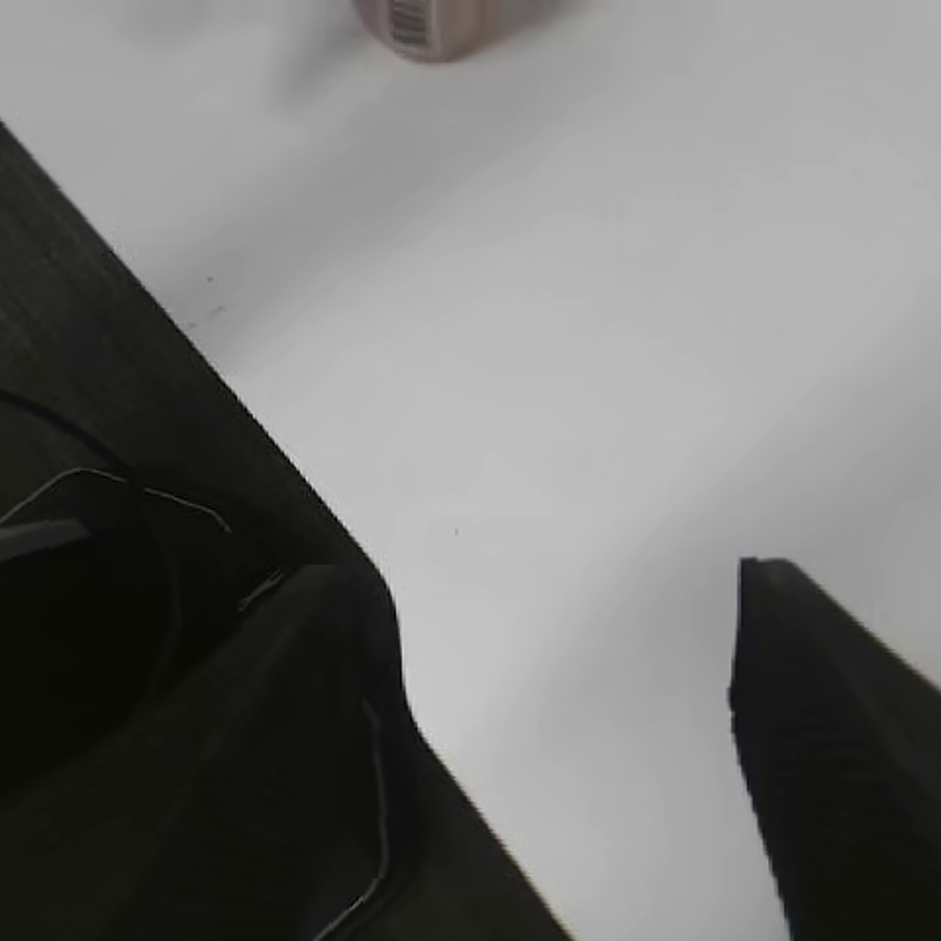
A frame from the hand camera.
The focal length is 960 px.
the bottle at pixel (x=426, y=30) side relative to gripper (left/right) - Left
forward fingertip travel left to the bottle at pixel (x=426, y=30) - 14.9 inches
